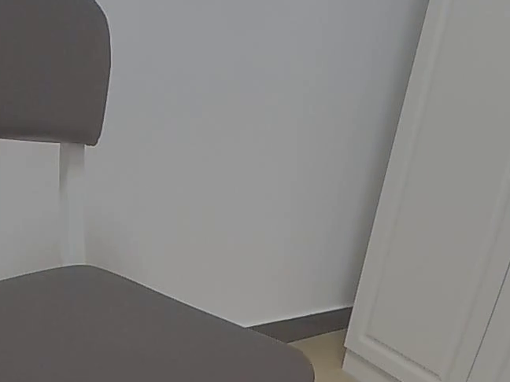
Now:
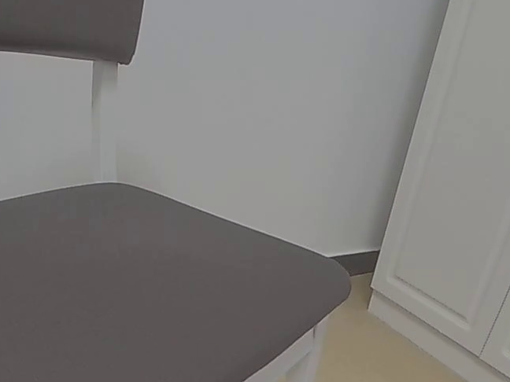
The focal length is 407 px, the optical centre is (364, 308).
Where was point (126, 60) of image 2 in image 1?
[92, 142]
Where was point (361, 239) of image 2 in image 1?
[332, 297]
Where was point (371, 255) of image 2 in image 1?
[344, 313]
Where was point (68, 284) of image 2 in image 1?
out of view
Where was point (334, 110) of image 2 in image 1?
[303, 173]
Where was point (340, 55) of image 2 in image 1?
[308, 119]
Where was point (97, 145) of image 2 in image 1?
[65, 226]
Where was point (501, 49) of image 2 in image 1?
[464, 112]
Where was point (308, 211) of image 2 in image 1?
[280, 273]
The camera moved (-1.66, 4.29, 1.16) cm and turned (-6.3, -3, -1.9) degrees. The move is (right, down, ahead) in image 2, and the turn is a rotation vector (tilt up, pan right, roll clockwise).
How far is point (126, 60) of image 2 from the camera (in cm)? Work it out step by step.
In image 1: (92, 142)
Lens distortion: too large to triangulate
Depth by eye ~ 41.9 cm
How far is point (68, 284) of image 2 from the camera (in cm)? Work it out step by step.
In image 1: out of view, so can't triangulate
Depth by eye ~ 24.8 cm
